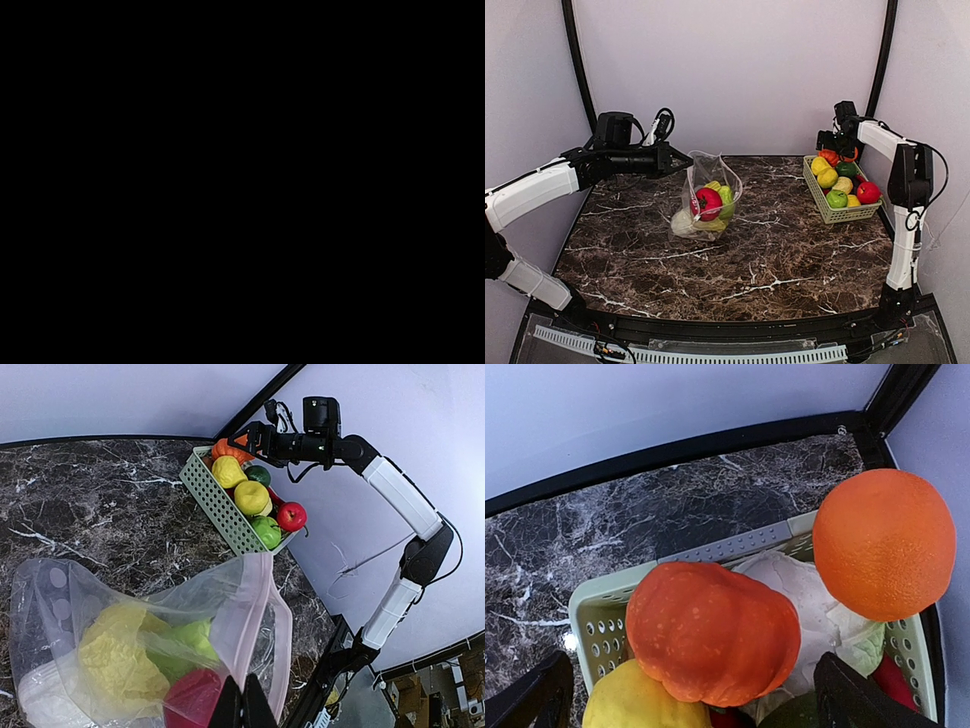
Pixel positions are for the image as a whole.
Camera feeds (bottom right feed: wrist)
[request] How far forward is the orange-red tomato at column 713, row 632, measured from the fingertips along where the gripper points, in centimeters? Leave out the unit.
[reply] 1.0
